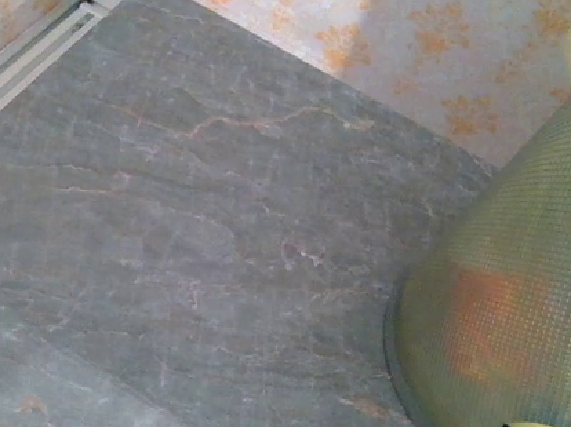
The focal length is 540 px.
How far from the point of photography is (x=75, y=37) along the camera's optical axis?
51.0 centimetres

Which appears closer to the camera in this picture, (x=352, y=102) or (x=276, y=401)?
(x=276, y=401)

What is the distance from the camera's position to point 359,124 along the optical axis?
1.856ft

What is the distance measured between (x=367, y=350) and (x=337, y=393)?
0.046 meters

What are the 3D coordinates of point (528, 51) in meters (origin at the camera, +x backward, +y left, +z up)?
(-0.505, -0.208, 0.138)

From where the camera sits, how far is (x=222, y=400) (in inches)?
14.65

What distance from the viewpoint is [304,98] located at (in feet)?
1.845

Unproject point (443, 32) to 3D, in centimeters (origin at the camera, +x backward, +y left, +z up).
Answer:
(-52.0, -14.0, 16.2)

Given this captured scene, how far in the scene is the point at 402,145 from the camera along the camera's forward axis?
1.870 feet

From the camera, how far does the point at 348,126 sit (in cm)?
56.0

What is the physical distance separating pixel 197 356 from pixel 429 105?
35.3cm

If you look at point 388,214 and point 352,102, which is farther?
point 352,102

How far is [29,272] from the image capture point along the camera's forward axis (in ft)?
1.232

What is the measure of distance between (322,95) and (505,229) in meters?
0.297

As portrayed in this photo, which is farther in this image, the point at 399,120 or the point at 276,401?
the point at 399,120

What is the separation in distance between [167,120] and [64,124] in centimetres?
9.1

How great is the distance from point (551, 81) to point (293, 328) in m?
0.319

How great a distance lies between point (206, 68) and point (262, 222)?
18.0 cm

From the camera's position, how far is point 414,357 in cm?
40.2

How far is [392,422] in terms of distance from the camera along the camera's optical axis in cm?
40.6

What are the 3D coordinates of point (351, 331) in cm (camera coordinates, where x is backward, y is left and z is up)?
(-43.6, -5.2, -9.4)

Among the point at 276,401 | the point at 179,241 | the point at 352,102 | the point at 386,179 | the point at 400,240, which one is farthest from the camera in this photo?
the point at 352,102

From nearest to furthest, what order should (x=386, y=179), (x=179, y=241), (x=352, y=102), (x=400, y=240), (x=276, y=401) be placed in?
(x=276, y=401)
(x=179, y=241)
(x=400, y=240)
(x=386, y=179)
(x=352, y=102)
